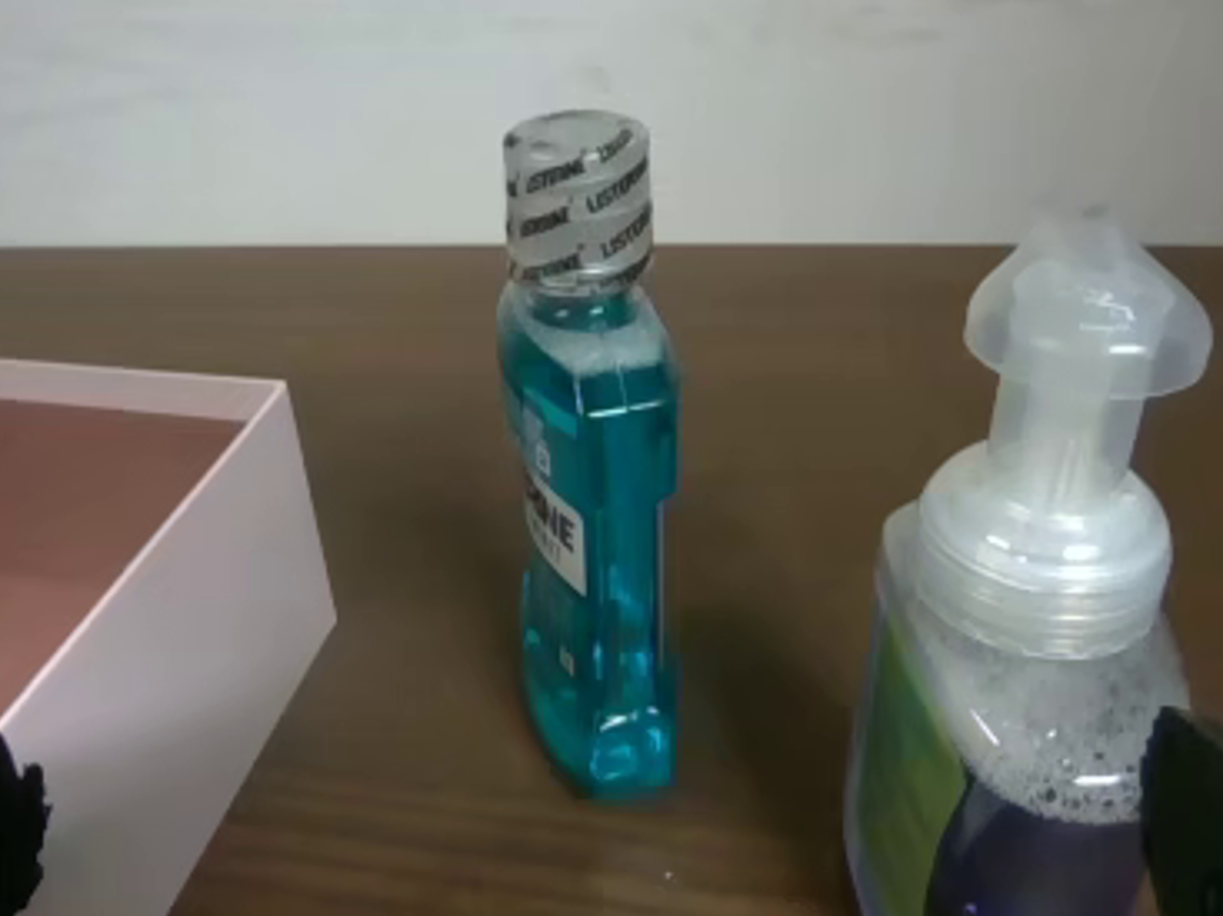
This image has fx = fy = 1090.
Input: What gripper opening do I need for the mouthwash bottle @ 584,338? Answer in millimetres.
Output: 35 millimetres
